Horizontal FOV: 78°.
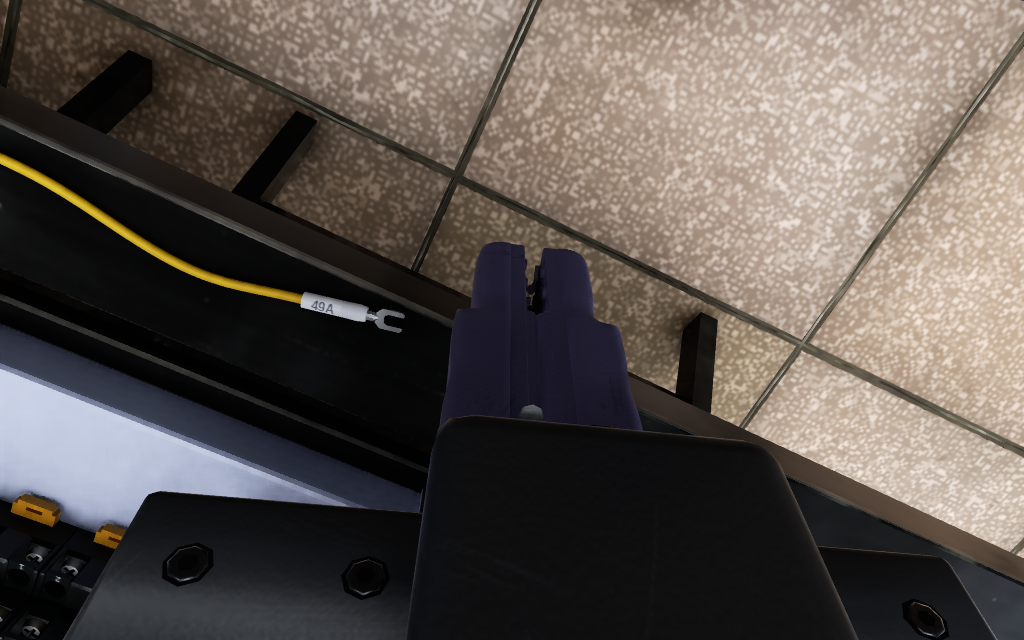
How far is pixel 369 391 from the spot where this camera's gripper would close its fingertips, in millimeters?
57

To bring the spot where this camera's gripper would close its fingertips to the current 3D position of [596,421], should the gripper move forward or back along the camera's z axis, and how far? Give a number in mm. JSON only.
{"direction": "back", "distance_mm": 56}

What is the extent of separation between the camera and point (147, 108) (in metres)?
0.579

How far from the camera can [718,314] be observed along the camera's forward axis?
659 millimetres

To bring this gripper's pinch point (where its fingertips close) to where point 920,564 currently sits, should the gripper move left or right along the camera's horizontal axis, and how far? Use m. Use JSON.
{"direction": "right", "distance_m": 0.045}

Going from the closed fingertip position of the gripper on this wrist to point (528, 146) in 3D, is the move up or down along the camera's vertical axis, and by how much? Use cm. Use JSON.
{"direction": "up", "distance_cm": 15.5}

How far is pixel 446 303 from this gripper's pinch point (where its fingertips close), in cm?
3.6

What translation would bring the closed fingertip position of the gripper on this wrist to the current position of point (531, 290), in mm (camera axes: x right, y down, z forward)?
(1, -1, 0)

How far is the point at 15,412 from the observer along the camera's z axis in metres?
0.164

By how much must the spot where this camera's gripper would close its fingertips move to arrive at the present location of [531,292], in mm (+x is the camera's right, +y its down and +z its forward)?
(1, 0, 0)

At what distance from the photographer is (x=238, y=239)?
0.543ft

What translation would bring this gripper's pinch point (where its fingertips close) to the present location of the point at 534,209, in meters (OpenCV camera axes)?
(0.018, -0.100, 0.458)

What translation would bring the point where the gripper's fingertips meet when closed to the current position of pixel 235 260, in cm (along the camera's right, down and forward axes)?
(-7.6, -0.9, 0.9)

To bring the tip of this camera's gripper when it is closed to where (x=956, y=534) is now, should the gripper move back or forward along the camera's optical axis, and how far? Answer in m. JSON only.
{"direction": "forward", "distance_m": 0.065}

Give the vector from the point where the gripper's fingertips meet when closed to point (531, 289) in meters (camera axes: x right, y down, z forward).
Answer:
(0.001, -0.001, 0.000)

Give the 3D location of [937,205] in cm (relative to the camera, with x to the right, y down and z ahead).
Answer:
(41.2, -11.1, 61.7)

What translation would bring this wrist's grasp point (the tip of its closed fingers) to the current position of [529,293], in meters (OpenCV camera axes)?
(0.001, 0.000, 0.000)
